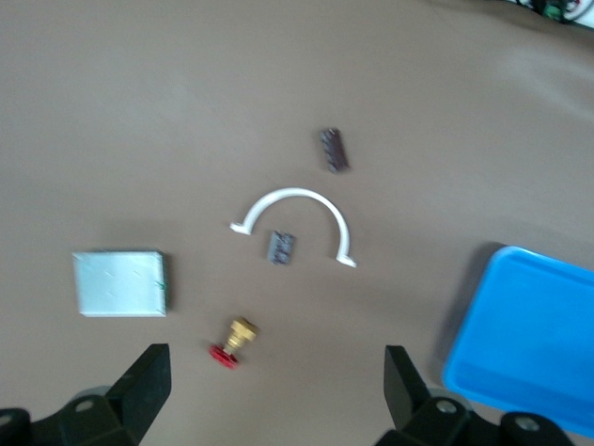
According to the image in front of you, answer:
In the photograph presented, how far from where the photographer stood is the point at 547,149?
1.873 ft

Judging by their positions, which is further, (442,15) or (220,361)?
(220,361)

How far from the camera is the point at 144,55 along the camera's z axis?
0.55m

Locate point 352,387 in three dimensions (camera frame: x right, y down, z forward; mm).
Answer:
(96, 283, 622)

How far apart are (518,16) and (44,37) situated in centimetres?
71.3

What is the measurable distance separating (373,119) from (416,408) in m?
0.51

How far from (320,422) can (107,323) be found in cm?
40.3

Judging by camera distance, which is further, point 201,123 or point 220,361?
point 220,361

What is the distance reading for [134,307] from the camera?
1.852 feet

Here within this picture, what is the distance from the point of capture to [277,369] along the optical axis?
0.62 m

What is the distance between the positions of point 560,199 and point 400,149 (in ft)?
0.90

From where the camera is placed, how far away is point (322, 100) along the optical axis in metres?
0.56

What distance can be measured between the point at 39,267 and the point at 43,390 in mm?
215

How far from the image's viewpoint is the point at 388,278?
0.60m

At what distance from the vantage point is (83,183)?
1.889ft

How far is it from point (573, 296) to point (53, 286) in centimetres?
86.6

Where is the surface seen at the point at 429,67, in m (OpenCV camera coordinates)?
(0.202, -0.238, 0.554)

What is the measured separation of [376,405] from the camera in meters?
0.63

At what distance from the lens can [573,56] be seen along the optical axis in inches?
21.81

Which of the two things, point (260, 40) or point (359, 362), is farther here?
point (359, 362)

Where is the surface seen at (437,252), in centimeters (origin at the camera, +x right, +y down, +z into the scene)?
(23.0, 4.8, 59.1)
